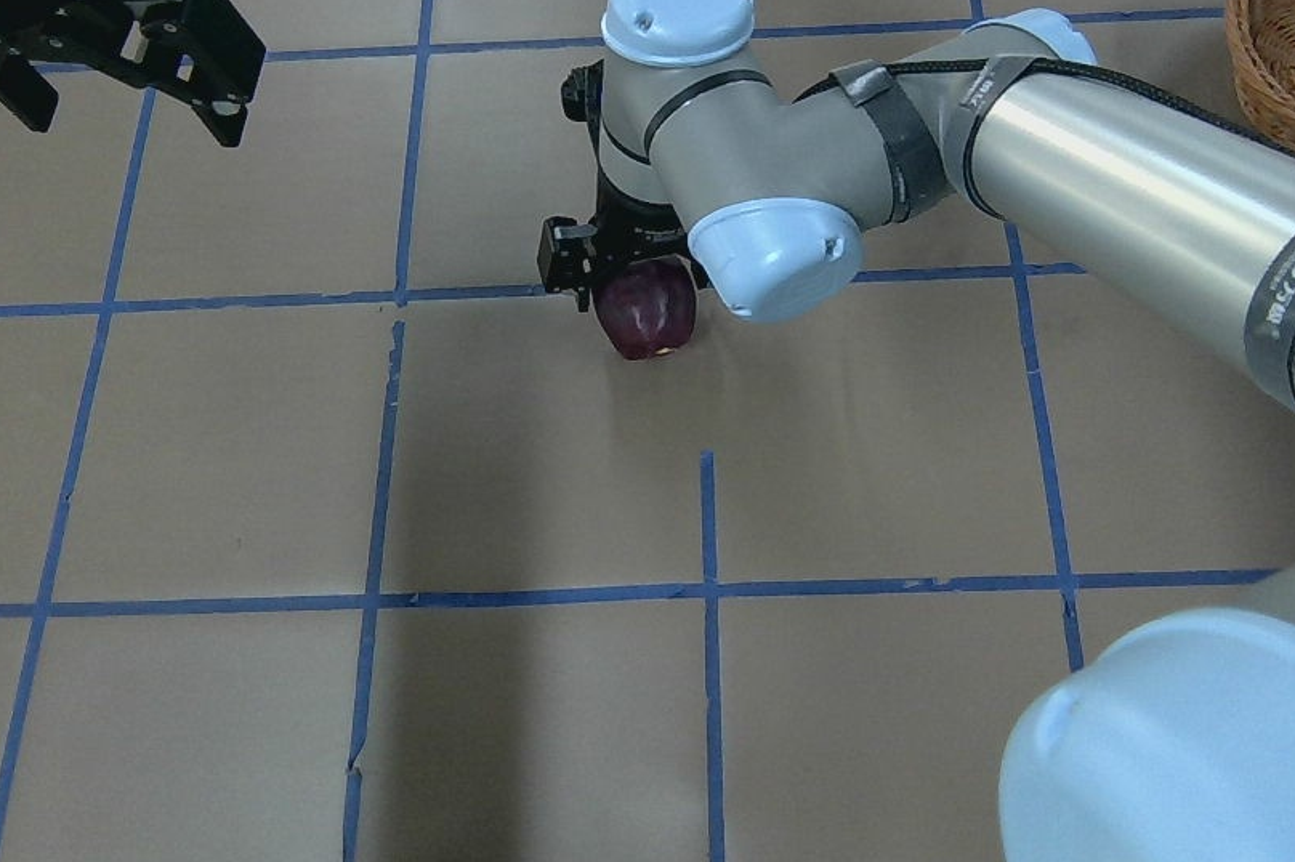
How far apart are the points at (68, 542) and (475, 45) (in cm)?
51.4
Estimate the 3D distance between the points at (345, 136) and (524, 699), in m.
0.489
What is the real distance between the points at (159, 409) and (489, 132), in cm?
34.2
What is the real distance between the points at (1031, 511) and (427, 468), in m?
0.441
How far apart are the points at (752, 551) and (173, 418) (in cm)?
45.6
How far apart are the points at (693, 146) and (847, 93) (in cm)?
8.1
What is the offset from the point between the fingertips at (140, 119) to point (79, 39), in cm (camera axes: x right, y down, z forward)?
1.8, -1.7, -8.7
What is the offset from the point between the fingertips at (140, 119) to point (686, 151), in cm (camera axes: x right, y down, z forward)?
25.5, 1.1, 3.2
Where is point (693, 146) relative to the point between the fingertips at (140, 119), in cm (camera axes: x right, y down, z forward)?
25.8, 0.9, 3.0
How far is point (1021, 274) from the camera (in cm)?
87.2
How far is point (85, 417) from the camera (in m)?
0.867
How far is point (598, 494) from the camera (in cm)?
81.9
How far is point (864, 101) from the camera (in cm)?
54.9
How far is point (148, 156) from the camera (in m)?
0.962
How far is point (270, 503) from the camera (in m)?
0.830
